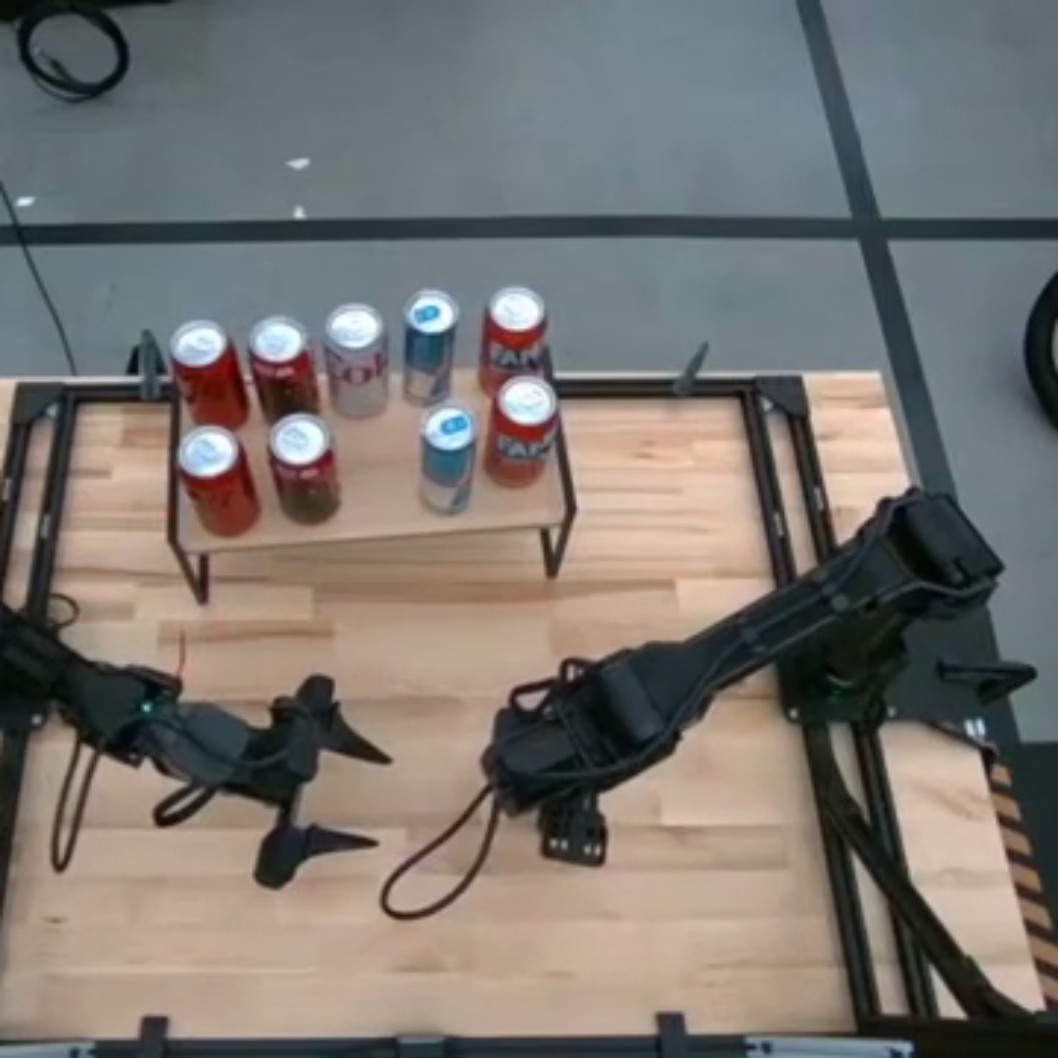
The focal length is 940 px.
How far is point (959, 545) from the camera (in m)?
0.664
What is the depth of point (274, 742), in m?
0.799
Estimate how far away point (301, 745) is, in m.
0.782
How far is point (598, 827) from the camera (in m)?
0.800
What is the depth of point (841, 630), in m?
0.900
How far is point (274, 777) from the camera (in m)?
0.786
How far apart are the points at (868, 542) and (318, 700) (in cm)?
47.8
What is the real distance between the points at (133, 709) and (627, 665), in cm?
41.5
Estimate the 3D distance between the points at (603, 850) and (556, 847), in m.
0.040
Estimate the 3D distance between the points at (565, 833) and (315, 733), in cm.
22.9
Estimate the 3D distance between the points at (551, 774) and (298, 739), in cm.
21.3
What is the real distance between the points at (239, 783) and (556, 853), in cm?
27.8
